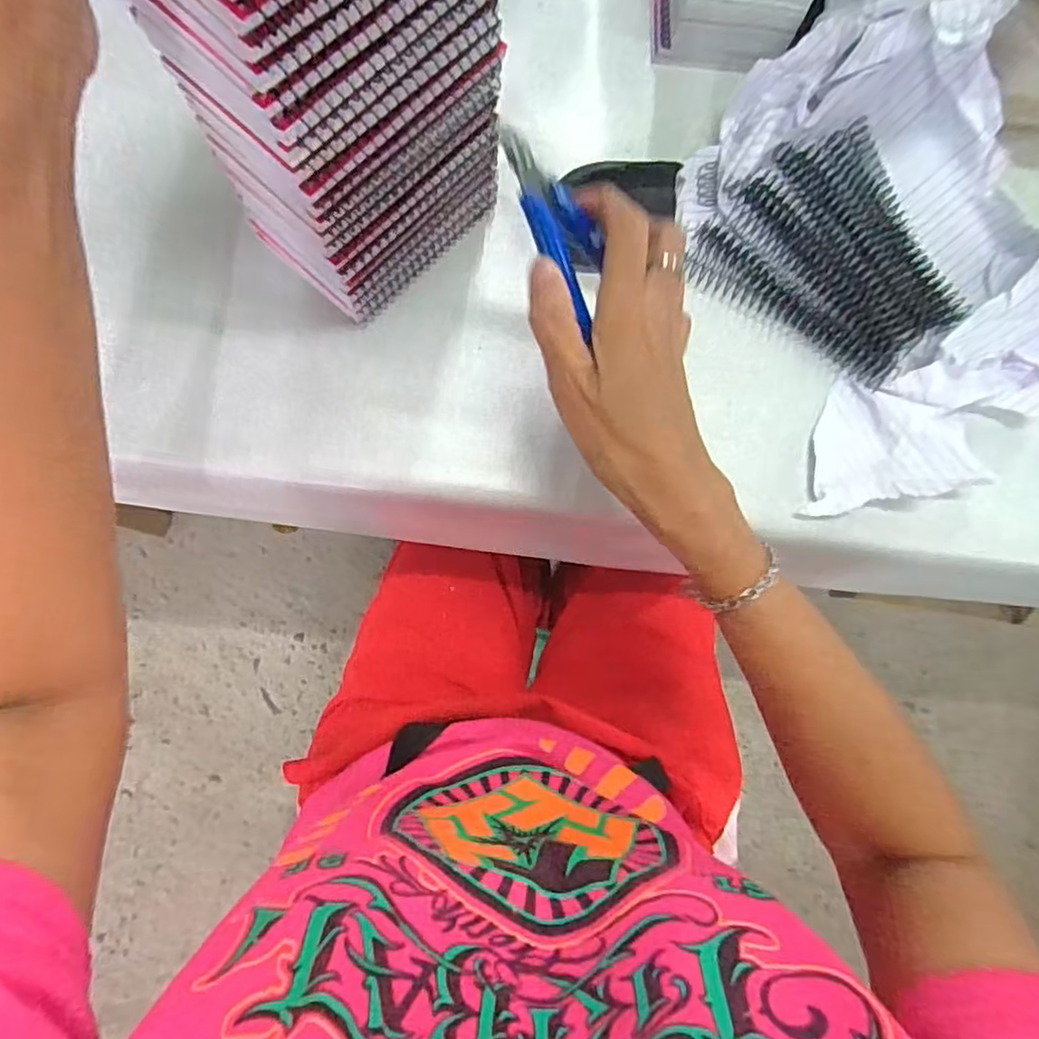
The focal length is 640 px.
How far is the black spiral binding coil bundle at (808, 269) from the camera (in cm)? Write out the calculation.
Opposite edges: (737, 180), (892, 374)
True span ≈ 17.0 cm
Span in pixels = √((892 - 737)² + (374 - 180)²) = 248 px
Depth = focal length × true span / span in pixels = 640 × 17.0 / 248 = 43.9 cm
